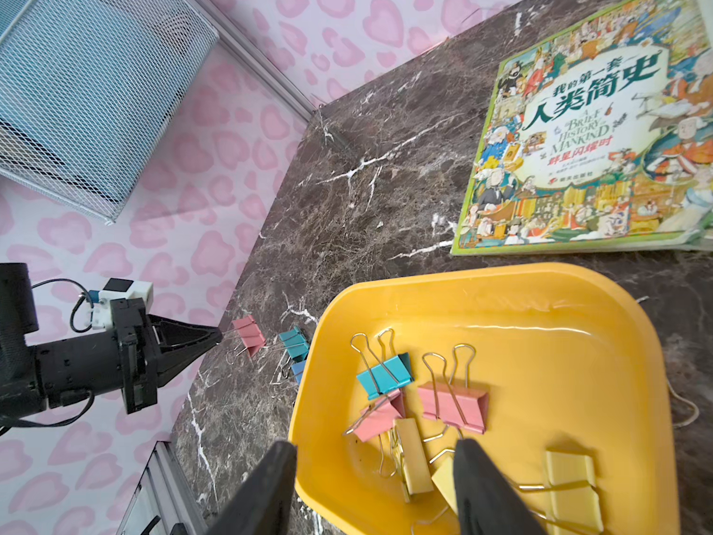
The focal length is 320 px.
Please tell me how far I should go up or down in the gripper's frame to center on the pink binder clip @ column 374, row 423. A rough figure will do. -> Down by 14 cm
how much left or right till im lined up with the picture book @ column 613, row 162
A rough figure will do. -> Right by 18 cm
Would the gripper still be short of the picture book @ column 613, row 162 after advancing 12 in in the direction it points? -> Nope
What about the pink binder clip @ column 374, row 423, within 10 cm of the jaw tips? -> Nope
